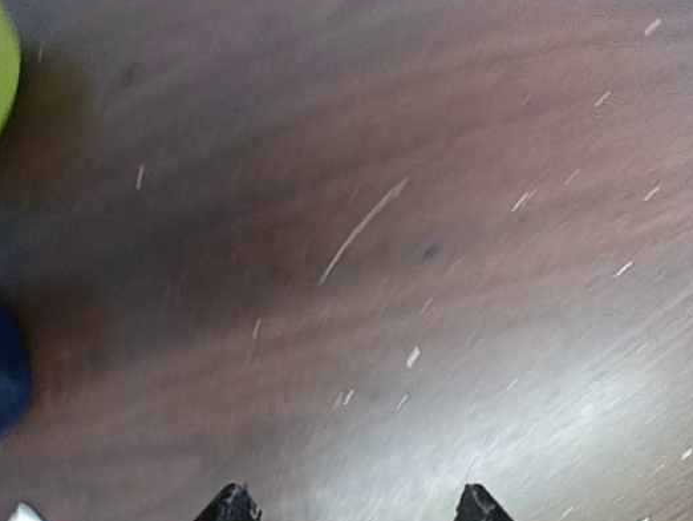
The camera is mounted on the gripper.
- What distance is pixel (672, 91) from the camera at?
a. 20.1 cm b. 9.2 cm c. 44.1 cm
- a.
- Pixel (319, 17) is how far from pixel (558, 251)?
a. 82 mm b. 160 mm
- b.
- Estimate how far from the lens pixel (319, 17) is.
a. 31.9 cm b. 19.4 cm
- b.
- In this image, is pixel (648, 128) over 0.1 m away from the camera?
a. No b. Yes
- b.
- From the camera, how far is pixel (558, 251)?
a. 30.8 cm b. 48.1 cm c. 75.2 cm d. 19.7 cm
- d.
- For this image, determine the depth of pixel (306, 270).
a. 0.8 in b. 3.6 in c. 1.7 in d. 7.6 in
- d.
